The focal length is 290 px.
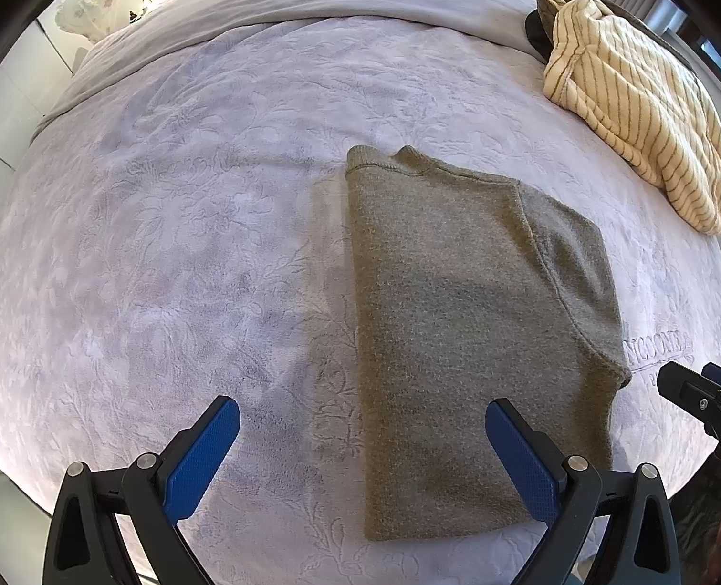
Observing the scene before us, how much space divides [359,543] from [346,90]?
0.43 metres

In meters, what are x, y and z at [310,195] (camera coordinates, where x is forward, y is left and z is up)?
(0.244, 0.043, 0.084)

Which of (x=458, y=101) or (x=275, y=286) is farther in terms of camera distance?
(x=458, y=101)

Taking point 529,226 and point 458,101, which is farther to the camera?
point 458,101

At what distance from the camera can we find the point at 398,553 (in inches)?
5.90

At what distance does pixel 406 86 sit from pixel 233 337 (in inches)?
12.94

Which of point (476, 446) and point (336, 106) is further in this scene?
point (336, 106)

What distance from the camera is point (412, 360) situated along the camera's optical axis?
165 mm

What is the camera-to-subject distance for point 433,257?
0.618 ft

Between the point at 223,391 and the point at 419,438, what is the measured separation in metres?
0.14

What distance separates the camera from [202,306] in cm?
21.0

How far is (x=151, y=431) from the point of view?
16.4cm

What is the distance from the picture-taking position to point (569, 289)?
0.617ft

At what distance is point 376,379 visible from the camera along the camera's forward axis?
16.4 cm

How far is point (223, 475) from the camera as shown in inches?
6.37

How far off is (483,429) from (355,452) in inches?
3.50

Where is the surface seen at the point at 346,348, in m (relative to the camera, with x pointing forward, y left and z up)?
(0.209, 0.010, -0.040)
